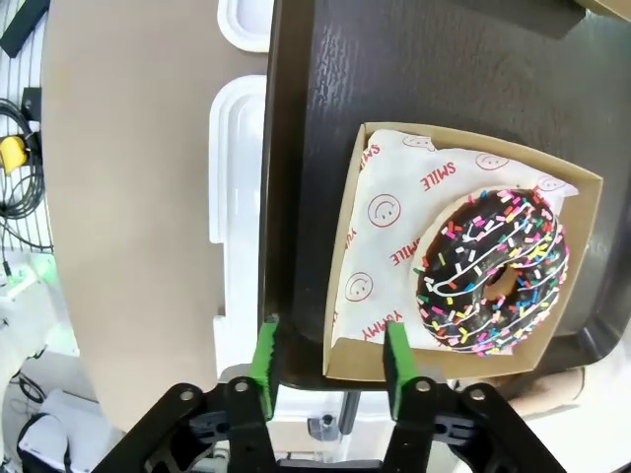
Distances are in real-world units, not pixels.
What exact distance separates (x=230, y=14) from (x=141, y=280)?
1.102 ft

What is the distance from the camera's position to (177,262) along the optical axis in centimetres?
42.0

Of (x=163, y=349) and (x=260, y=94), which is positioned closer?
(x=260, y=94)

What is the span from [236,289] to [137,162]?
0.634ft

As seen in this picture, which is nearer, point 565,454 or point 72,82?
point 72,82

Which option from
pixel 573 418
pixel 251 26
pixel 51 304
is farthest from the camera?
pixel 573 418

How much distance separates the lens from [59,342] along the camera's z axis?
609mm

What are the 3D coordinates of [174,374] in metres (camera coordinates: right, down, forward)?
(-0.214, 0.197, 0.486)

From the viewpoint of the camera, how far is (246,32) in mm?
309

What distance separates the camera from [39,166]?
0.473 metres

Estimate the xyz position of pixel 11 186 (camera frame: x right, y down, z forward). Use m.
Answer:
(-0.572, -0.109, 0.488)

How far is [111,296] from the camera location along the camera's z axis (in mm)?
432

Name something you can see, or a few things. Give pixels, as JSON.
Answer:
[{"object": "sprinkled donut", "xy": [493, 271]}]

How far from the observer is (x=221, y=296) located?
17.30 inches

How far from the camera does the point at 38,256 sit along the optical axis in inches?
21.41

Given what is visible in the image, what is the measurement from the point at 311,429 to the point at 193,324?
222 mm

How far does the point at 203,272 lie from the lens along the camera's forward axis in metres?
0.426

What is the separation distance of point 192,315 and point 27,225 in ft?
1.381
